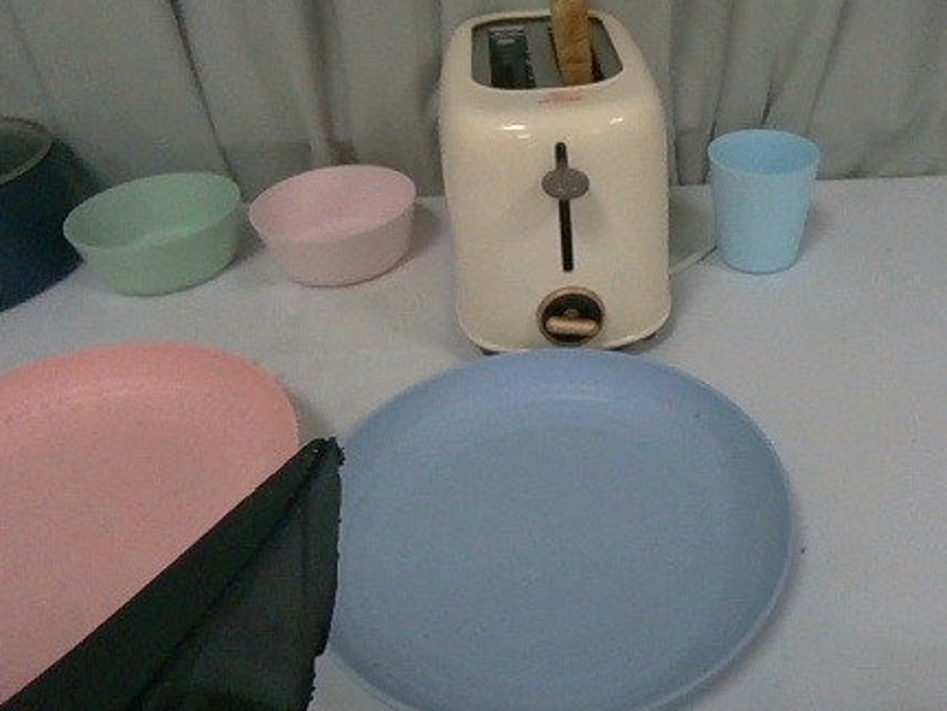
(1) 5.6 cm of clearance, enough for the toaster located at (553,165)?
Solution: no
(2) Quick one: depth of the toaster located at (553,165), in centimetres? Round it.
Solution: It's 46 cm away.
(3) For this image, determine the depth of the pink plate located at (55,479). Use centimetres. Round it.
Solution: Roughly 45 cm from the viewpoint.
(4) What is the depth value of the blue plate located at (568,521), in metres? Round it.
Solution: That's 0.42 m.
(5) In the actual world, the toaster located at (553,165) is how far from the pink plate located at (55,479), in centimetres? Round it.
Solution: Around 31 cm.
